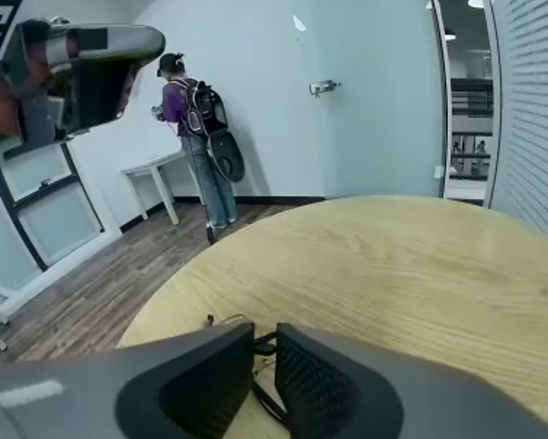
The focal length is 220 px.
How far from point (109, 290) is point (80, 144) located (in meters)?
1.79

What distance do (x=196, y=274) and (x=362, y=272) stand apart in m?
0.23

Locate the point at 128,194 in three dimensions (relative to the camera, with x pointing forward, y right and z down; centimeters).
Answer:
(257.8, -192.1, -33.6)

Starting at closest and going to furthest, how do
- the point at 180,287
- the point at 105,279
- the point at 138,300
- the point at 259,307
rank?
the point at 259,307, the point at 180,287, the point at 138,300, the point at 105,279

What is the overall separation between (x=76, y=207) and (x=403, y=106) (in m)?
3.53

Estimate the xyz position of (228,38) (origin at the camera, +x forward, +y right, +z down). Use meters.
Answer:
(1.528, -0.375, -1.536)

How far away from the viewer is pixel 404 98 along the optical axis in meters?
1.22

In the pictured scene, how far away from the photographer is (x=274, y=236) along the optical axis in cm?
35.9

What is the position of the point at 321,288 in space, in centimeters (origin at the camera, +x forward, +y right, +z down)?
(24.0, 5.4, 7.8)

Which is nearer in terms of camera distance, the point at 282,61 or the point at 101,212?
the point at 282,61

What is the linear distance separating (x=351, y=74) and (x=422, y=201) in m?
1.38

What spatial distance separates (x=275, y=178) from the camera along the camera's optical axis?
2.06 meters

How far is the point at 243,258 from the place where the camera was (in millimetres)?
323

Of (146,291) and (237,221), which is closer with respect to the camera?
(146,291)

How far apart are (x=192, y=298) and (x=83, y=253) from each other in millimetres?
2843

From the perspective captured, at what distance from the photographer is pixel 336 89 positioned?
1.40 metres

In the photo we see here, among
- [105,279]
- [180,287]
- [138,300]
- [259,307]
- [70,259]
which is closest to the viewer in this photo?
[259,307]

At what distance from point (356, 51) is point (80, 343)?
262.3 centimetres

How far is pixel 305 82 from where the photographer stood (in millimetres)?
1475

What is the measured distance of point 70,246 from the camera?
215.3 centimetres

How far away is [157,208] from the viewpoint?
291.0 cm

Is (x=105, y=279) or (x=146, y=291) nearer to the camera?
(x=146, y=291)

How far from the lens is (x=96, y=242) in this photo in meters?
2.29
